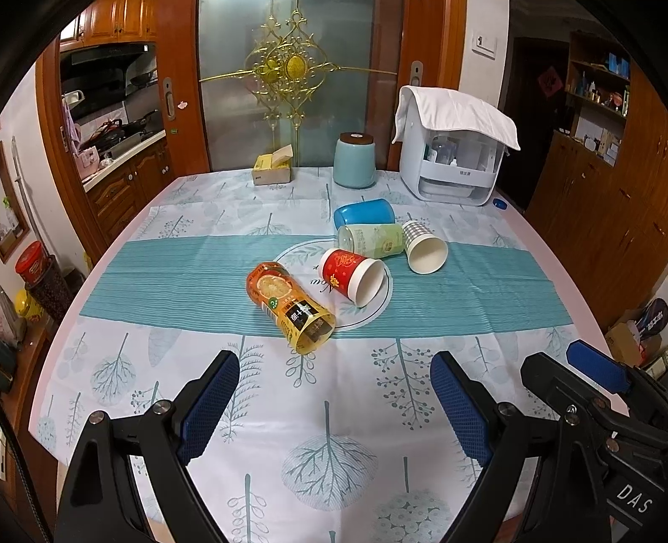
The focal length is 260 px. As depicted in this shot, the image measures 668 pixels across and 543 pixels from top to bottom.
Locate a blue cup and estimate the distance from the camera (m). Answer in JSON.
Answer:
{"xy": [364, 213], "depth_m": 0.463}

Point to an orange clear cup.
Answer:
(291, 308)

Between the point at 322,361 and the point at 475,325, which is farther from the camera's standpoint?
the point at 475,325

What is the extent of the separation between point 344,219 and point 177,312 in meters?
0.323

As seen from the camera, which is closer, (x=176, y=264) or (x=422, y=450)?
(x=422, y=450)

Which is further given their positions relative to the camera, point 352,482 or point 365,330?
point 365,330

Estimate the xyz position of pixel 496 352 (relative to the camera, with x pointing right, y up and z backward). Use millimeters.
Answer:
(242, -116, -318)

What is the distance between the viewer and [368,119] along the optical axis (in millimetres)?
715

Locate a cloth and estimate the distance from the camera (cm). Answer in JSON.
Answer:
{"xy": [461, 113], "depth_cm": 46.0}

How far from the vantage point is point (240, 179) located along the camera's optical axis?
27.42 inches

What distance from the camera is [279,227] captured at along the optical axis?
0.512m

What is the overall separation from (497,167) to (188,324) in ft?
2.553

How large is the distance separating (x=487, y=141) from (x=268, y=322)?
648mm

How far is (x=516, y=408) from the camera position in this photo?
2.44 inches

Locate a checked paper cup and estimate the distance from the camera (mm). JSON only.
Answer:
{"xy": [424, 247], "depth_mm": 410}

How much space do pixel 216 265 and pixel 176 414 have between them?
1.302 ft

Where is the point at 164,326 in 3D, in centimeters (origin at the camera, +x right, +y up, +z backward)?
(-25.5, -7.9, -32.4)

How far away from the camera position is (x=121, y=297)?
0.356 metres

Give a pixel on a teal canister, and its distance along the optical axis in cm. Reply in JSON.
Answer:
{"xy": [354, 163], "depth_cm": 60.7}

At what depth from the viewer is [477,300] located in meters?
0.391

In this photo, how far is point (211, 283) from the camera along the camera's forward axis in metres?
0.393

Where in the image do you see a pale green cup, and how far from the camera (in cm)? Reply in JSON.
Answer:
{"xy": [371, 239], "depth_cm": 40.5}

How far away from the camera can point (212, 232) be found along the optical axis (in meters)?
0.498
